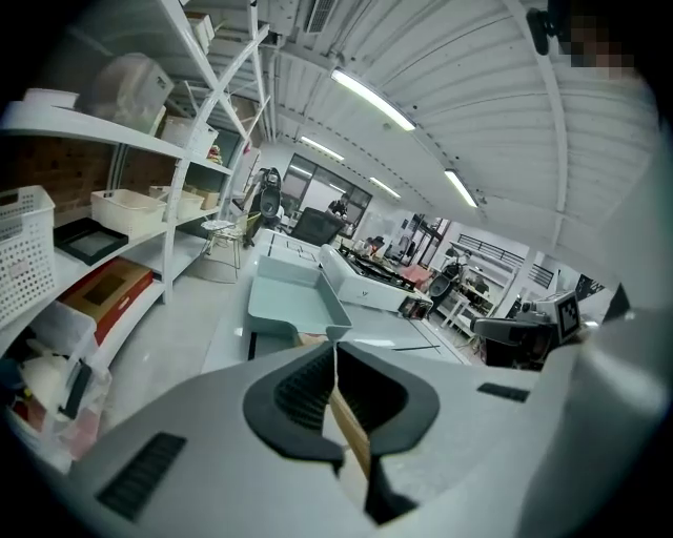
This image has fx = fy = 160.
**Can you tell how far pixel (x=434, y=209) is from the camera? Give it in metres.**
Approximately 4.363 m.

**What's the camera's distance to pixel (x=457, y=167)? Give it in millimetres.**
2286 mm from the camera.

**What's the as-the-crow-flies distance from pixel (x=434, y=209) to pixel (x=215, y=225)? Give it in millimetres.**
My estimate is 5444 mm.

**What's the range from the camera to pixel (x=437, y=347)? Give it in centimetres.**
Close to 36.9 cm.

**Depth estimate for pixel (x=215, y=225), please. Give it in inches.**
Pixel (x=215, y=225) sits about 50.7 in away.

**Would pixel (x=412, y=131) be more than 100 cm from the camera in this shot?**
Yes

